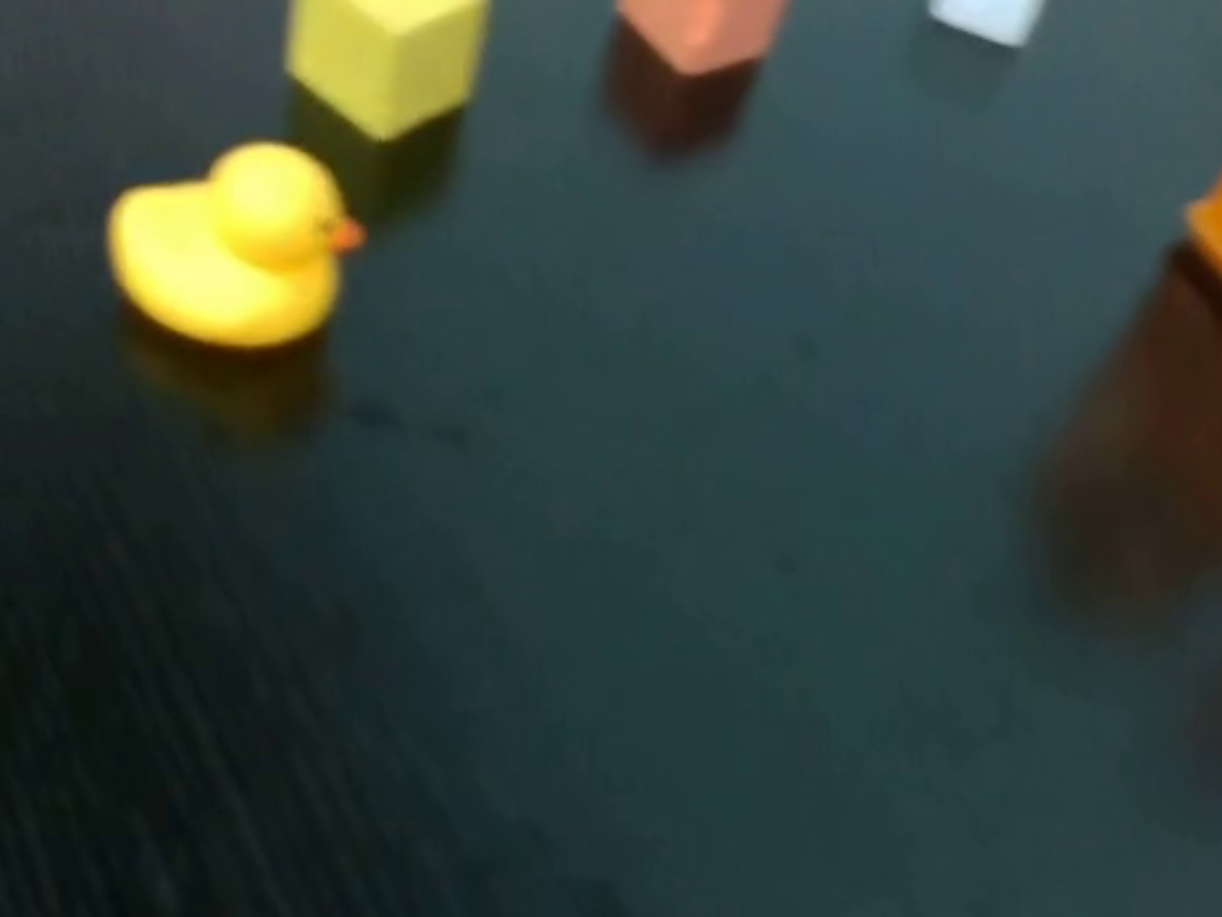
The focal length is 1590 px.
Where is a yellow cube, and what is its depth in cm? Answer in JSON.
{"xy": [387, 59], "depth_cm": 41.7}
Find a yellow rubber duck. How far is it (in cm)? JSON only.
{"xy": [224, 256], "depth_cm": 36.8}
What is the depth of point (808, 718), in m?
0.380
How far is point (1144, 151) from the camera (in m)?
0.552
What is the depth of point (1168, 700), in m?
0.426
